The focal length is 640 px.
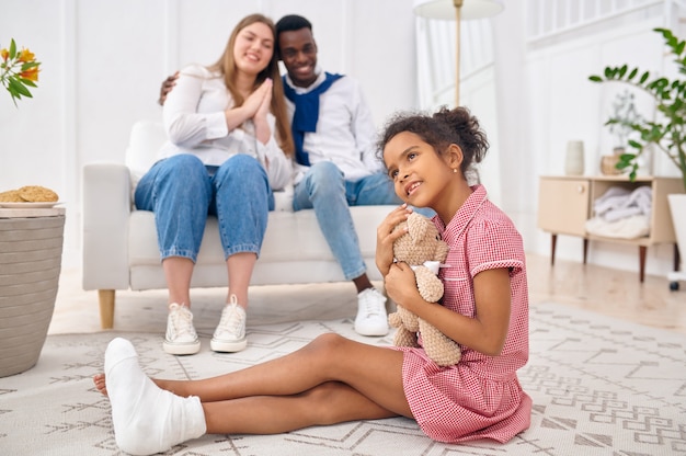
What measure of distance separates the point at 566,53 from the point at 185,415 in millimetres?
3824

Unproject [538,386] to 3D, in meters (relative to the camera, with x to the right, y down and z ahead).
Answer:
(0.46, 0.37, 1.48)

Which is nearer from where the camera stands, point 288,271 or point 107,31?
point 288,271

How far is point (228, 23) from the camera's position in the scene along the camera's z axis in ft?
12.4

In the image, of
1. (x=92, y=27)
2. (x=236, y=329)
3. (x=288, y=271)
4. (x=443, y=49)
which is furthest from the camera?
(x=443, y=49)

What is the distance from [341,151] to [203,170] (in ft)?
2.42

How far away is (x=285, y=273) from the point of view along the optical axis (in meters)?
2.14

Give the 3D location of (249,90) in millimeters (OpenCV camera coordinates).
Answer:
(-329, -483, 2230)

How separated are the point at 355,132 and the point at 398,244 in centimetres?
147

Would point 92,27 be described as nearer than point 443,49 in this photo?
Yes

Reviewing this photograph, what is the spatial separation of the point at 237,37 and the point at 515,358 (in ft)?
4.97

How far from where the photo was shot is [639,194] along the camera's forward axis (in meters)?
3.30

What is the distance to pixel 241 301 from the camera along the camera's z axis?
1812 mm

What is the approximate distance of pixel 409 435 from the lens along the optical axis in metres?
1.15

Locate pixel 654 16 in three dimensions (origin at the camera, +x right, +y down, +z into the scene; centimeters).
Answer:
(172, -117, 351)

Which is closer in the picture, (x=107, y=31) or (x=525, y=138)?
(x=107, y=31)

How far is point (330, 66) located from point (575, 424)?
3.25 meters

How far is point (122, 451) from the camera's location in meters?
1.06

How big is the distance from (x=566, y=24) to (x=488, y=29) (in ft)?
1.68

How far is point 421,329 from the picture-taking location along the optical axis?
1.08 m

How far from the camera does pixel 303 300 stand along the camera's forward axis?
8.52ft

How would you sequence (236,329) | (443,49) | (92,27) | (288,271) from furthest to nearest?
(443,49), (92,27), (288,271), (236,329)

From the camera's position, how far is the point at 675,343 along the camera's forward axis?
6.35ft
